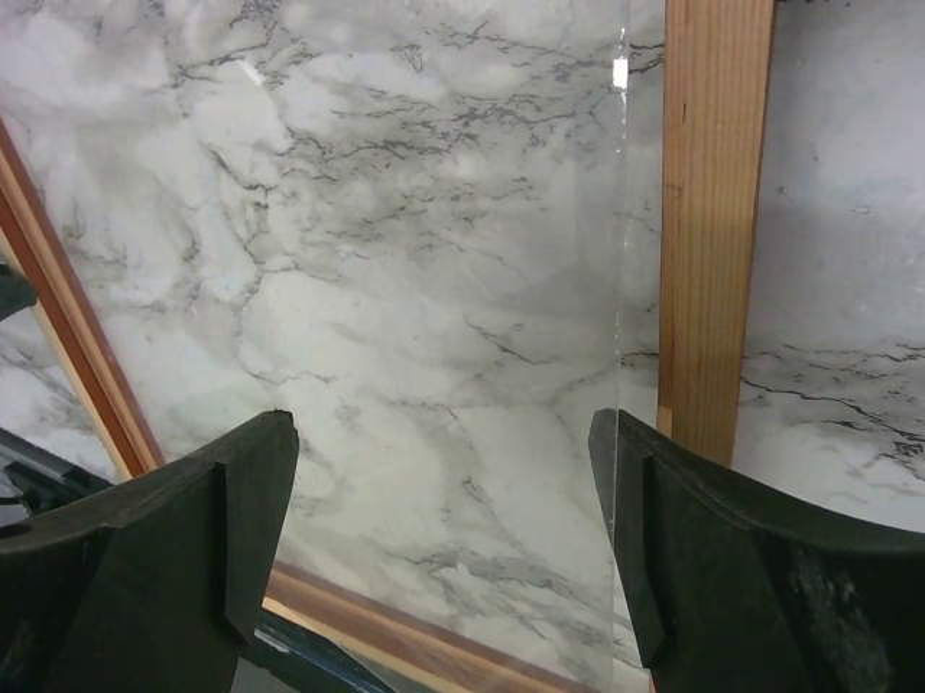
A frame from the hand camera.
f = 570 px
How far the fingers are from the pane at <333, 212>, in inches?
3.3in in a straight line.
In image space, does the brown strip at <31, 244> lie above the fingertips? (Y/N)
Y.
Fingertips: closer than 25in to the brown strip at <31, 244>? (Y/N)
Y
